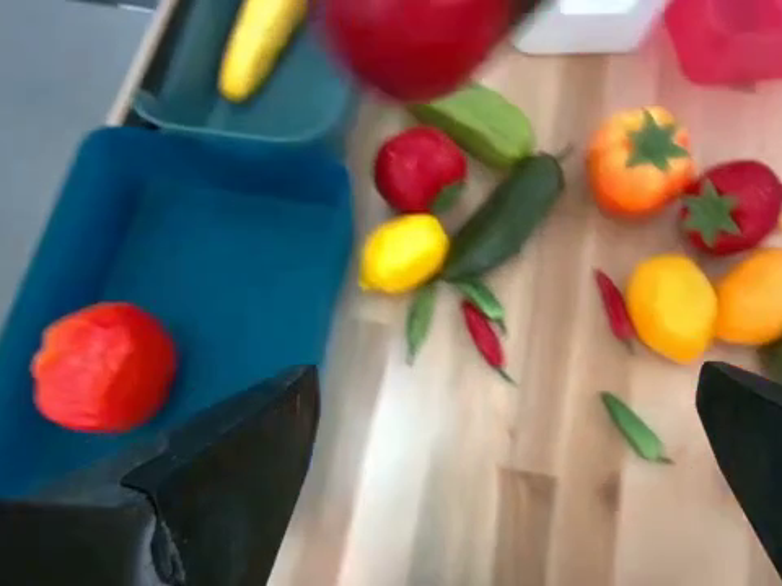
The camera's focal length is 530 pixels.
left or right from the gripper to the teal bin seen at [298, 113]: left
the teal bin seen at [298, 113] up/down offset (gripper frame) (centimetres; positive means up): +5.2
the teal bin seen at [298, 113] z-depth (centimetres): 43.6
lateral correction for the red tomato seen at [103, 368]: left
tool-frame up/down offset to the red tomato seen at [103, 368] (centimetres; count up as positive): -8.7
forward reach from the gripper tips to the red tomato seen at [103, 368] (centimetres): 17.5
